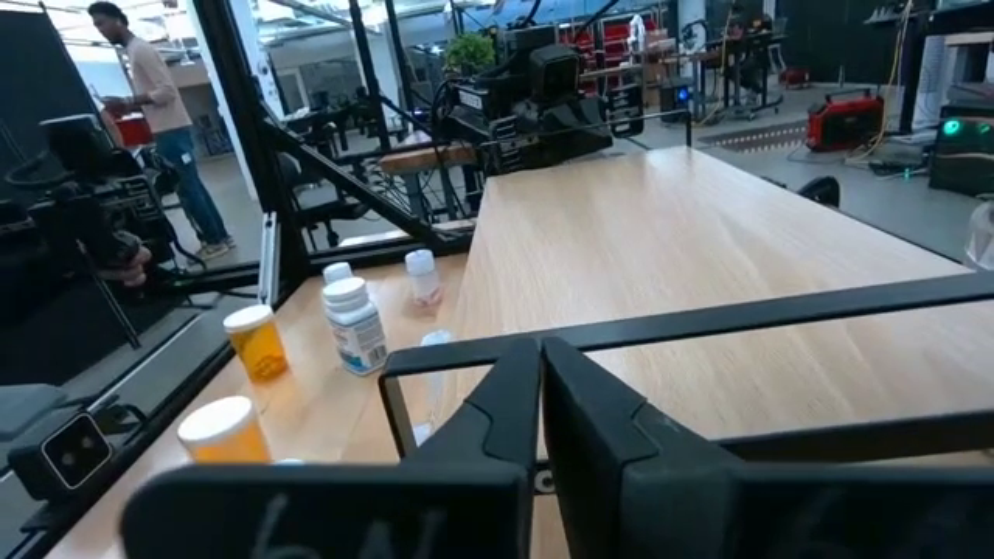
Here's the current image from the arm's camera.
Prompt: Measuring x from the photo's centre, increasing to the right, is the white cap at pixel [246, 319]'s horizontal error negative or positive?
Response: negative

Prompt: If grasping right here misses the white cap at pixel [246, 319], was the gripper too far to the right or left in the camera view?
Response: right

